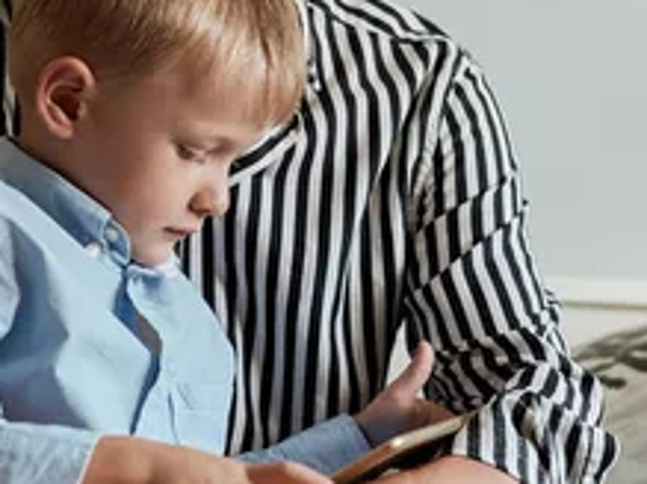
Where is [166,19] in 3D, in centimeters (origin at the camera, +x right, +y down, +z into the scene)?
(-9, -13, 127)

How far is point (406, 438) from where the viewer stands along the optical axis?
4.30 feet

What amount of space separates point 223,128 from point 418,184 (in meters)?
0.31

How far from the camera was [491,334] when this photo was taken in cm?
154

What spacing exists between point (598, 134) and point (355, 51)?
105cm

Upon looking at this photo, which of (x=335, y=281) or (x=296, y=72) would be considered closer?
(x=296, y=72)

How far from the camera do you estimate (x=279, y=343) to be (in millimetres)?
1552

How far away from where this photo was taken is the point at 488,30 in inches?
102

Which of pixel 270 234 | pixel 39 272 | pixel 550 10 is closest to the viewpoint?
pixel 39 272

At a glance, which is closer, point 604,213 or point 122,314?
point 122,314

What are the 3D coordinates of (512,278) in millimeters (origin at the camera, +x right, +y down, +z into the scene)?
(141, 27, 1565)

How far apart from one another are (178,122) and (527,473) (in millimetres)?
342

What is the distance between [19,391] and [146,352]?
0.09 metres

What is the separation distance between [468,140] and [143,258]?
1.12 ft

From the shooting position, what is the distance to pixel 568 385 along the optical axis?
149 centimetres

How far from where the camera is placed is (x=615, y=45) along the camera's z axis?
260 cm

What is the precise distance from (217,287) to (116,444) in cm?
39

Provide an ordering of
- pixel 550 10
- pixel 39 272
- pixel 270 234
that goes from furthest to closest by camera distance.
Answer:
pixel 550 10 > pixel 270 234 > pixel 39 272

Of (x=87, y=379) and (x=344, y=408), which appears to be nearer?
(x=87, y=379)

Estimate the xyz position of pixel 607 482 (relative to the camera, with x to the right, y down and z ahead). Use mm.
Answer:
(246, 208, 1826)

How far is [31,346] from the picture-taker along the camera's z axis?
4.19ft

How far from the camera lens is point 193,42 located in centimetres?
127

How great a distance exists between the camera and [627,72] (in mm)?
2602
